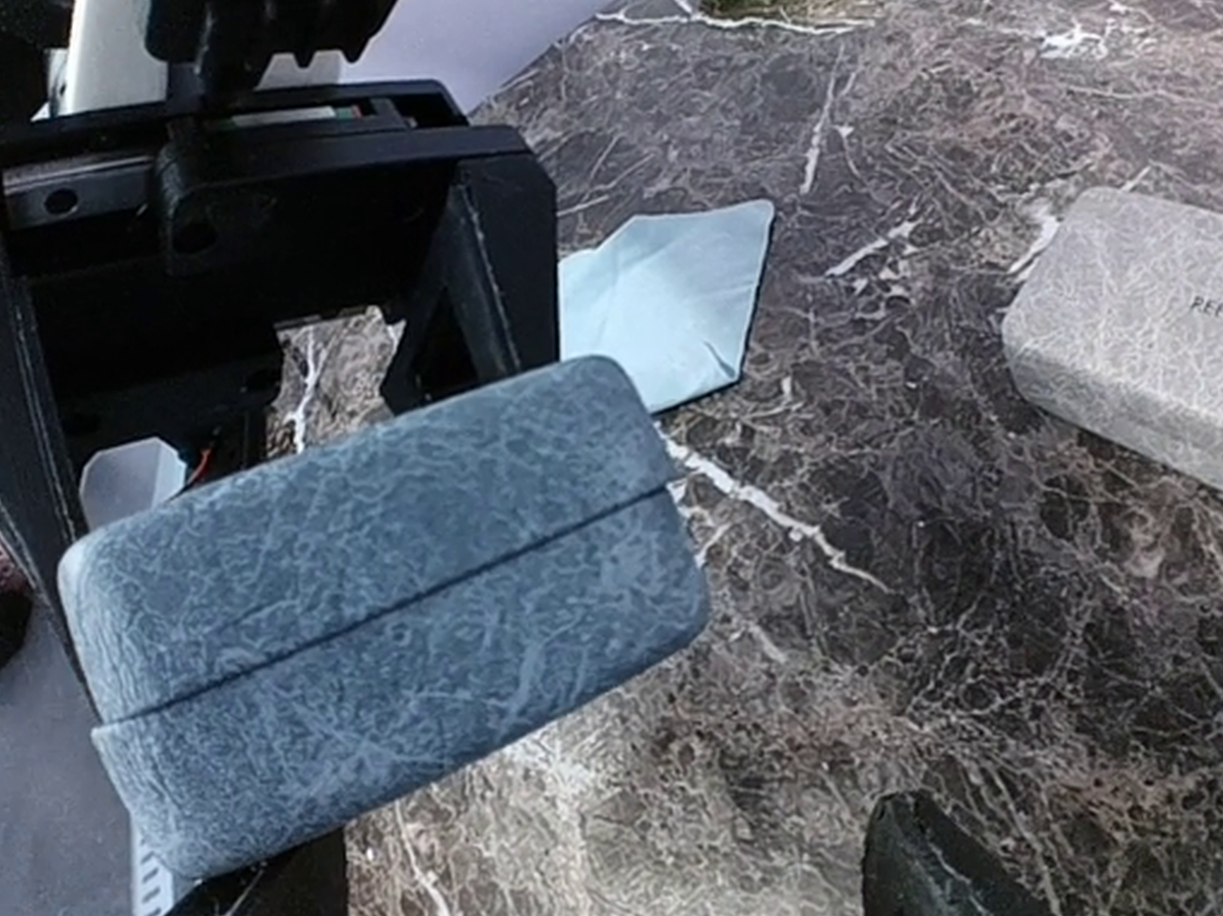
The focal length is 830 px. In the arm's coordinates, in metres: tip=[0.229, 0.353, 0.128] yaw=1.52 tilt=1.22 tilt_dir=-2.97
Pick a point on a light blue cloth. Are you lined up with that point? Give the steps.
Light blue cloth: at (659, 301)
Where the gripper would land if it went straight down: (605, 844)
Offset right in the picture ~ -0.043 m, after correcting for the viewing angle (in raw pixels, the point is right of the landing spot)
Offset up in the picture ~ 0.243 m
Picture right, in the arm's axes = (cos(yaw), sin(yaw)) = (cos(1.52), sin(1.52)) = (0.051, 0.999)
Picture up, in the arm's axes = (-sin(yaw), cos(yaw)) = (-0.999, 0.051)
Move = offset right * picture right + offset up * picture up = -0.043 * (0.051, 0.999) + 0.243 * (-0.999, 0.051) = (-0.245, -0.031) m
New position = tip + move = (0.229, 0.353) + (-0.245, -0.031) = (-0.016, 0.322) m
Distance to move = sqrt((-0.245)**2 + (-0.031)**2) = 0.247 m
Lined up (within 0.02 m)? 0.247 >= 0.02, so no
